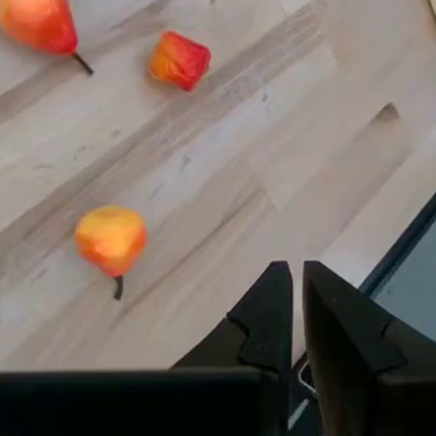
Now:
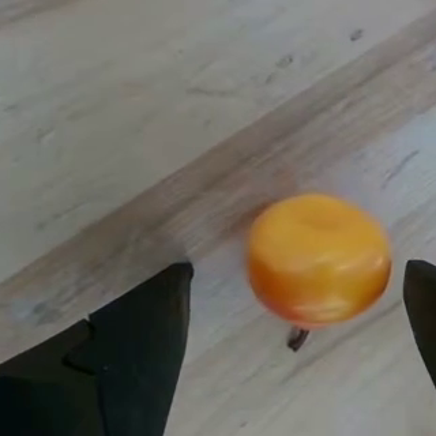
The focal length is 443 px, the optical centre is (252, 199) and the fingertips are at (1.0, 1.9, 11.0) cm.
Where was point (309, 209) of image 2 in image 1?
[104, 212]
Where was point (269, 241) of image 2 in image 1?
[85, 226]
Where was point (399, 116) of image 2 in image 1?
[148, 167]
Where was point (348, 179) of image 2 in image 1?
[128, 200]
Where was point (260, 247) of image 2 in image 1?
[81, 232]
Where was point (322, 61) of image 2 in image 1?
[101, 147]
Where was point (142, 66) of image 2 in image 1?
[9, 159]
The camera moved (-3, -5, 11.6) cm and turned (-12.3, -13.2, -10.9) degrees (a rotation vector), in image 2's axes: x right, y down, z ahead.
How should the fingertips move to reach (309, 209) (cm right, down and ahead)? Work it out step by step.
Match in image 1: (104, 212)
Lens distortion: small
With the camera's turn undone = (104, 212) rotated by (12.3, 13.2, 10.9) degrees = (218, 100)
Disparity in y = 100 − 209 = -109 px
Pixels from centre = 100 − 199 = -99 px
Depth = (focal length × move down − pixels from centre × move ahead) / disparity = (443 × (-5) − (-99) × 11.6) / (-109) = (-2215 − (-1148.4)) / (-109) = -1066.6 / (-109) = 9.8 cm
Right of the camera = (x − centre x) × depth / focal length = (309 − 252) × 9.8 / 443 = 1.3 cm
Down from the camera = (y − centre y) × depth / focal length = (209 − 199) × 9.8 / 443 = 0.2 cm
Offset = (right, down, depth) − fingertips = (1.3, 0.2, 9.8) − (1.0, 1.9, 11.0) = (0.3, -1.7, -1.2) cm
Between the fingers? no
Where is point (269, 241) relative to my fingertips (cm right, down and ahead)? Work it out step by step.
Match in image 1: (85, 226)
Lens distortion: small
With the camera's turn undone = (85, 226) rotated by (12.3, 13.2, 10.9) degrees = (199, 110)
Disparity in y = 110 − 241 = -131 px
Pixels from centre = 110 − 199 = -89 px
Depth = (focal length × move down − pixels from centre × move ahead) / disparity = (443 × (-5) − (-89) × 11.6) / (-131) = (-2215 − (-1032.4)) / (-131) = -1182.6 / (-131) = 9.0 cm
Right of the camera = (x − centre x) × depth / focal length = (269 − 252) × 9.0 / 443 = 0.3 cm
Down from the camera = (y − centre y) × depth / focal length = (241 − 199) × 9.0 / 443 = 0.9 cm
Offset = (right, down, depth) − fingertips = (0.3, 0.9, 9.0) − (1.0, 1.9, 11.0) = (-0.7, -1.0, -2.0) cm
Between the fingers? maybe
